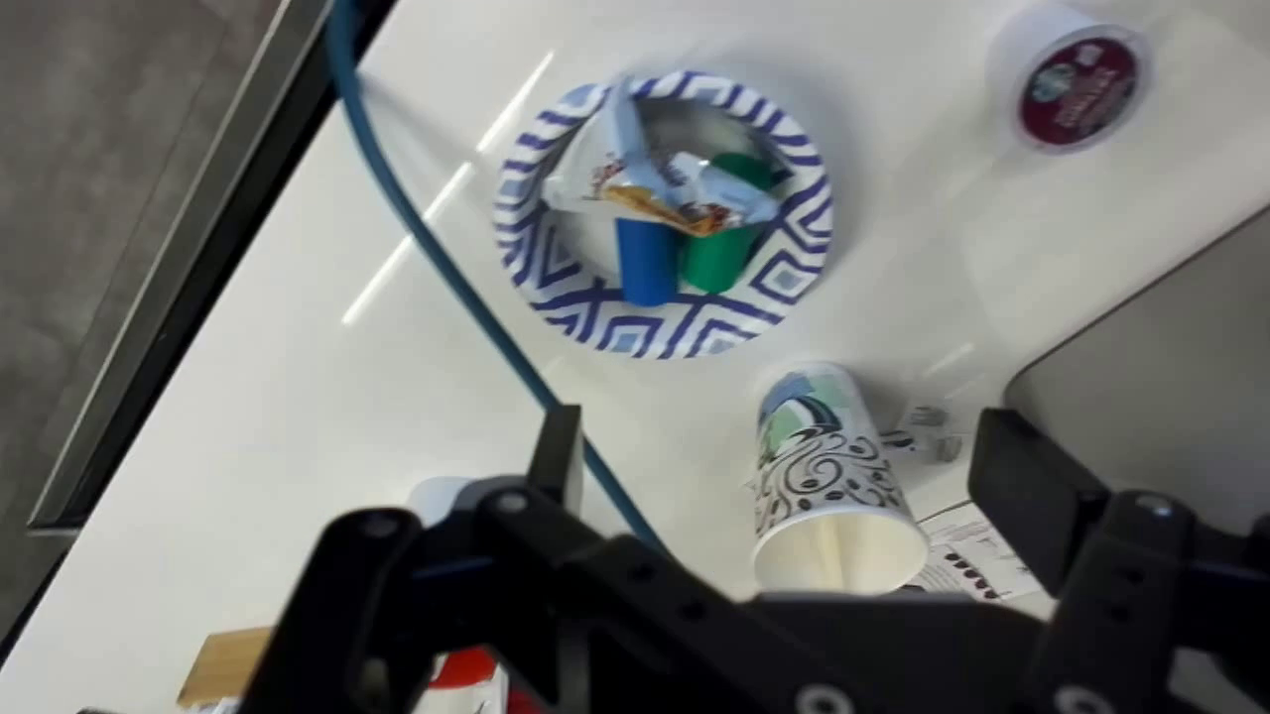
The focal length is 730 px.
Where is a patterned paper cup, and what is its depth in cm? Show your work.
Location: (824, 467)
Edges: (752, 480), (896, 478)
Apparent size = sqrt((896 - 752)^2 + (480 - 478)^2) = 144 px
Actual size: about 7.2 cm
Distance from the camera = focal length * actual size / apparent size = 730 * 7.2 / 144 = 36.5 cm
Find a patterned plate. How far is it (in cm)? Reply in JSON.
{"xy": [809, 212], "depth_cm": 31.8}
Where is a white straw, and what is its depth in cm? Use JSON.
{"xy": [827, 556], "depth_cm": 39.9}
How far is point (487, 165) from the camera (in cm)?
34.3
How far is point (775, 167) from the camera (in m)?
0.32
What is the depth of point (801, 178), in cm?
30.5
